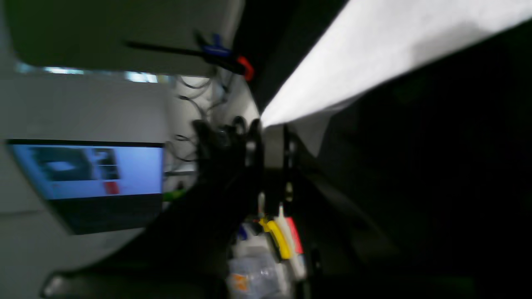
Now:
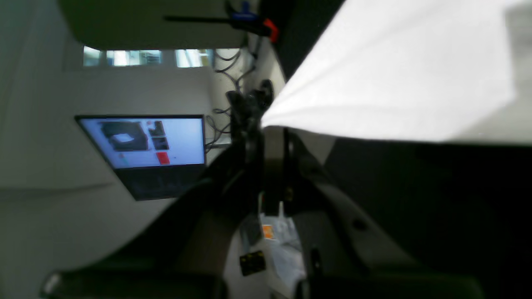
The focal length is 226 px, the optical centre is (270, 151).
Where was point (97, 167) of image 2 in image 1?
[23, 193]
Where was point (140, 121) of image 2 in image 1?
[85, 148]
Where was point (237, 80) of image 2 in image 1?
[204, 110]
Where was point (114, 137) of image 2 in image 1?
[50, 165]
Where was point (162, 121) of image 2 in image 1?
[112, 149]
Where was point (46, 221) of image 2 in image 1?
out of view
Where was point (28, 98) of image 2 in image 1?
out of view
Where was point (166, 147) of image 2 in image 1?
[116, 176]
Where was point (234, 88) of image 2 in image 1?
[200, 117]
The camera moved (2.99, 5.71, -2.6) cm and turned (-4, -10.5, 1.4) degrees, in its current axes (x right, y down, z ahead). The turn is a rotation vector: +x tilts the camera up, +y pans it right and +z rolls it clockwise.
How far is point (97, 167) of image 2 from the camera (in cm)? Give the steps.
Match in image 1: (23, 193)
Lens distortion: too large to triangulate
Depth: about 140.3 cm
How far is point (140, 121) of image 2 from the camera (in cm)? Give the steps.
Match in image 1: (85, 148)
Lens distortion: small
Corrected for the turn = (85, 148) rotated by (4, 10.5, -1.4) degrees = (145, 137)
Disparity in y = 137 - 121 = 16 px
Pixels from centre = 137 - 151 = -14 px
Depth = (focal length * move down - pixels from centre * move ahead) / disparity = (226 * 5.71 - (-14) * (-2.6)) / 16 = (1290.46 - 36.4) / 16 = 1254.06 / 16 = 78.4 cm
